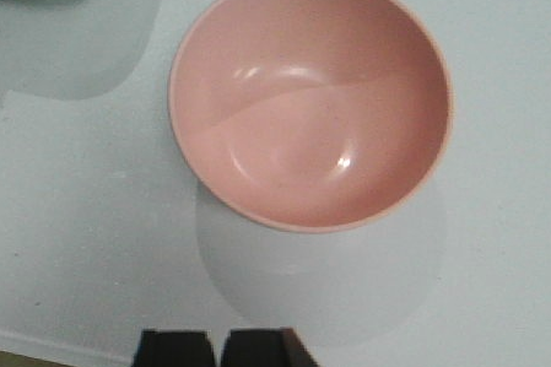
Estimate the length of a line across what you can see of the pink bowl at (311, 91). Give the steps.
Actual span ≈ 13.4 cm
Edge pixels: (169, 101), (449, 101)
Apparent span = 449 − 169 = 280 px
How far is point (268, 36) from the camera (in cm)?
33.9
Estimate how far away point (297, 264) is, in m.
0.324
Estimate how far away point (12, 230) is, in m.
0.328
